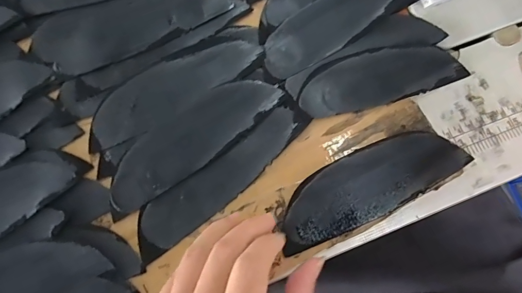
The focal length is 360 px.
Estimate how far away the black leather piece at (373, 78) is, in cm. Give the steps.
Edges: (298, 105), (459, 62)
Real size ≈ 13.4 cm
Size in the image = √((459 - 298)² + (105 - 62)²) = 167 px
Distance = focal length × real size / size in the image = 360 × 13.4 / 167 = 28.9 cm
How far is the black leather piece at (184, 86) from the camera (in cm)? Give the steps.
Edges: (97, 140), (260, 46)
Real size ≈ 14.7 cm
Size in the image = √((260 - 97)² + (140 - 46)²) = 188 px
Distance = focal length × real size / size in the image = 360 × 14.7 / 188 = 28.1 cm
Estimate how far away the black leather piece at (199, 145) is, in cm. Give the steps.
Edges: (111, 200), (279, 89)
Real size ≈ 15.1 cm
Size in the image = √((279 - 111)² + (200 - 89)²) = 201 px
Distance = focal length × real size / size in the image = 360 × 15.1 / 201 = 27.0 cm
